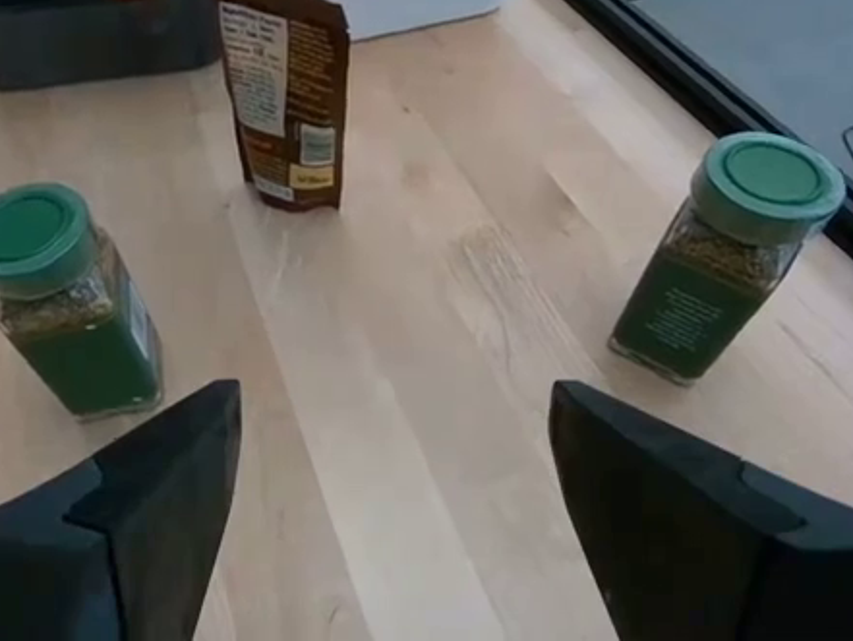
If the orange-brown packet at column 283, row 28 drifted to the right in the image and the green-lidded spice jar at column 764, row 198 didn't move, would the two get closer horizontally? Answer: Yes.
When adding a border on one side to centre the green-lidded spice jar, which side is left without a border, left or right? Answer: Left.
